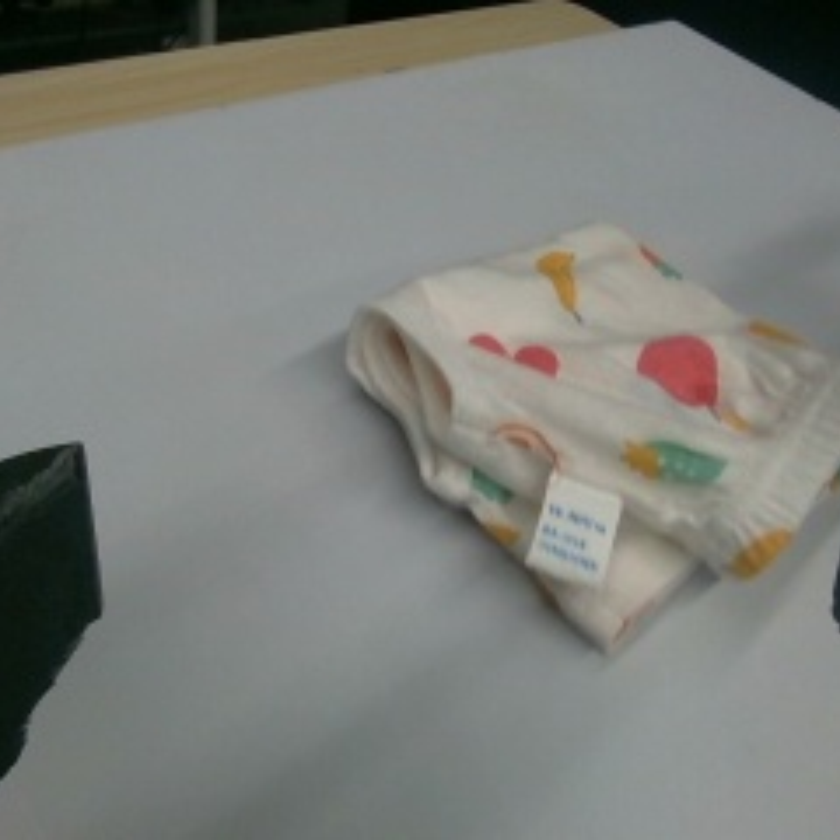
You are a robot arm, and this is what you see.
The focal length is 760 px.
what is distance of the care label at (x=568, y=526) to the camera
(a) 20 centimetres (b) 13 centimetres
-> a
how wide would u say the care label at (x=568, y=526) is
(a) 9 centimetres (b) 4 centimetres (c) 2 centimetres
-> c
